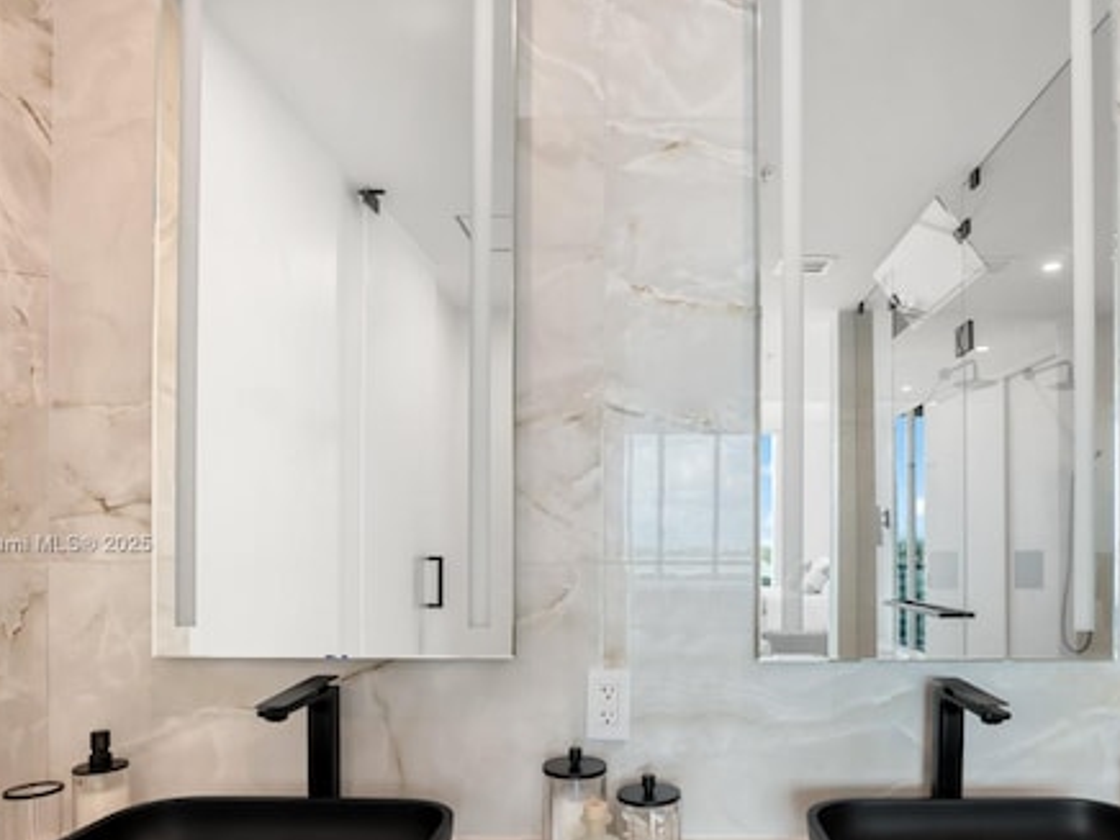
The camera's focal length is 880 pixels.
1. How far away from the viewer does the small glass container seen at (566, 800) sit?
102.8 cm.
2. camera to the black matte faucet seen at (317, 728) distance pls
106.2 cm.
